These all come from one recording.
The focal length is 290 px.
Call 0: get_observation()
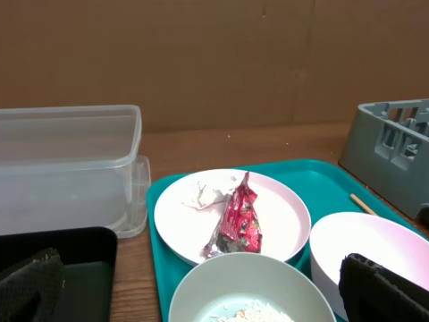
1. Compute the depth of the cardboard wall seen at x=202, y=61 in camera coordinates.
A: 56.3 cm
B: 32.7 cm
A
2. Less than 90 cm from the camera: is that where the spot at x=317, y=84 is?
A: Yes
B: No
A
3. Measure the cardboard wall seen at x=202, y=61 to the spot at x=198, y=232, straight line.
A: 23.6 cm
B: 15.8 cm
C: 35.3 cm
C
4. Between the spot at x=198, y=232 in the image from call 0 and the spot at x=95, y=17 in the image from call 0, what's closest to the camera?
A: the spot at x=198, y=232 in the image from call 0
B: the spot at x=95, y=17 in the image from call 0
A
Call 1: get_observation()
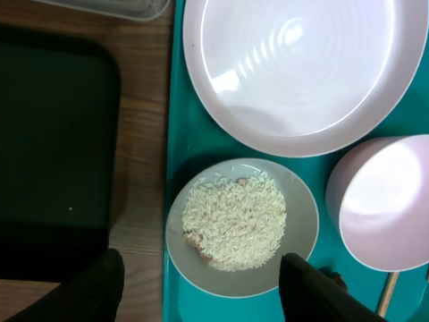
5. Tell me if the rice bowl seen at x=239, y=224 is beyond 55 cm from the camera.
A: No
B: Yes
A
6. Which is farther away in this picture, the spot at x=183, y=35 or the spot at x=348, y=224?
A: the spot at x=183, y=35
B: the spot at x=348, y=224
B
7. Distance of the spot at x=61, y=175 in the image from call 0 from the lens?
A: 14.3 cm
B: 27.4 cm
B
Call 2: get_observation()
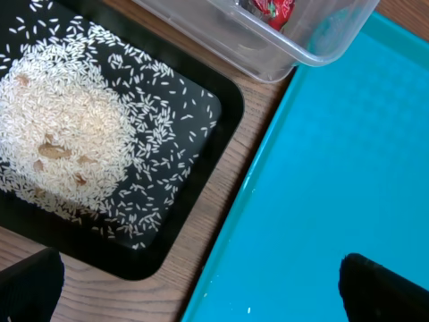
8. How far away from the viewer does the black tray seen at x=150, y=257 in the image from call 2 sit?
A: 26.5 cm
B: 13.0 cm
A
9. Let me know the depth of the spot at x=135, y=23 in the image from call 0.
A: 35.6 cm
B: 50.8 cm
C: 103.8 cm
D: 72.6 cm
B
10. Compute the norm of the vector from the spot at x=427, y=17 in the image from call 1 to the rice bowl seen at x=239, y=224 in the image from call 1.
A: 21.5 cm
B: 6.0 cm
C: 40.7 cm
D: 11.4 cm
A
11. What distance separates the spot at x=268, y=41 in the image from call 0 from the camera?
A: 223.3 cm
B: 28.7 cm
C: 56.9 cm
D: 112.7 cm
C
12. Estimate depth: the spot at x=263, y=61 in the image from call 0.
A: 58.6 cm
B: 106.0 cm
A
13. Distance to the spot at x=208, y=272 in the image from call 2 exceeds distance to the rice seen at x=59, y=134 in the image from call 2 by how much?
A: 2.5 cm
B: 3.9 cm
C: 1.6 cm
B
